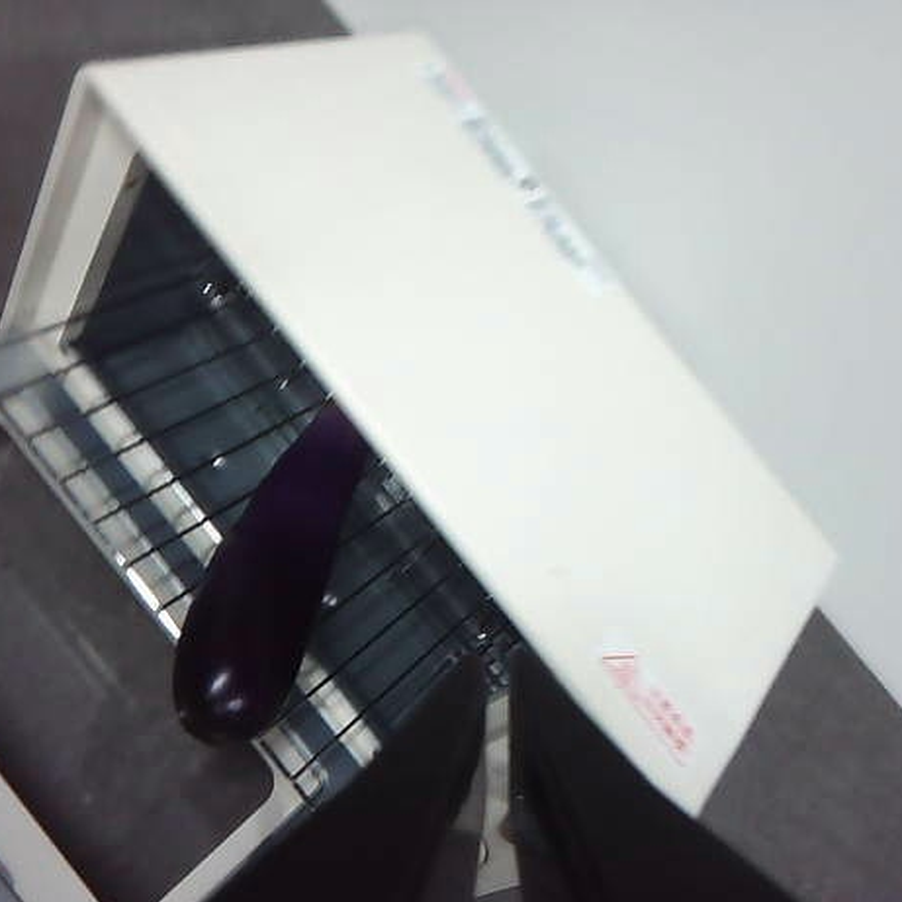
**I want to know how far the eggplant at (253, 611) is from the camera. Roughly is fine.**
Looks like 36 centimeters.

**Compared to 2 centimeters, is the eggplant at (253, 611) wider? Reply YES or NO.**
YES.

